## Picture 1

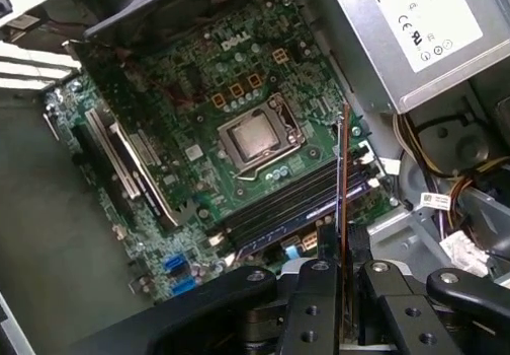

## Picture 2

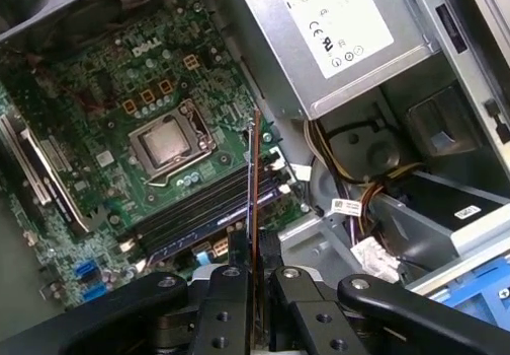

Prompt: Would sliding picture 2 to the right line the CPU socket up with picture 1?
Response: yes

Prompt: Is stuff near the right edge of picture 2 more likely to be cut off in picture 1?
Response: yes

